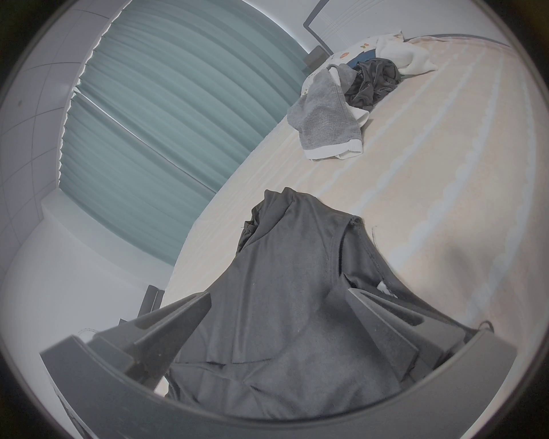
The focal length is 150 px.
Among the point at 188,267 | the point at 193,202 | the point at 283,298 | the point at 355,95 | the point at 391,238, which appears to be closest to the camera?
the point at 391,238

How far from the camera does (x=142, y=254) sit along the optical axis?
6.014 ft

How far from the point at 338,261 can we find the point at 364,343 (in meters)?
0.08

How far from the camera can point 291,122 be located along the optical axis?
302 millimetres

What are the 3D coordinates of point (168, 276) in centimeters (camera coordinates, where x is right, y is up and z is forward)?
(-170.7, -92.8, 199.9)

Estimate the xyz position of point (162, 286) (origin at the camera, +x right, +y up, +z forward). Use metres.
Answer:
(-1.728, -1.049, 1.841)

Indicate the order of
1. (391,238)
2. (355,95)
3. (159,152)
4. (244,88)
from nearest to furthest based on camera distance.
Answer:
1. (391,238)
2. (355,95)
3. (244,88)
4. (159,152)

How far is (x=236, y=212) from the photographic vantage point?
505 mm

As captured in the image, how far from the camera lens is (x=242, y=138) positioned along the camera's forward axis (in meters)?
1.28

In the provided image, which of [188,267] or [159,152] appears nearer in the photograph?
[188,267]

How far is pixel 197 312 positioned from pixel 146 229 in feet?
7.71

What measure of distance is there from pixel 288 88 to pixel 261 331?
5.340 feet

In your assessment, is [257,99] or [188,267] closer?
[188,267]

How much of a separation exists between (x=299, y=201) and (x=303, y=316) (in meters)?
0.17

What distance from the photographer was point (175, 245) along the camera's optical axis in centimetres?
191.0

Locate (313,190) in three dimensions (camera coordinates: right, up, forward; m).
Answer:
(0.068, 0.049, 0.251)

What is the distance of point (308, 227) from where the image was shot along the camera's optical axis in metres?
0.21

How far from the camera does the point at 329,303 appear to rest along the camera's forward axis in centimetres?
12.1

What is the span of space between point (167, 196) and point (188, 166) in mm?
464

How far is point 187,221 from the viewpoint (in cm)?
170.4

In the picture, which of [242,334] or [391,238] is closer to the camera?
[391,238]

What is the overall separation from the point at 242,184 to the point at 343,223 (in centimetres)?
57.7

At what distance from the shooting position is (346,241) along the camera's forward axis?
0.15m
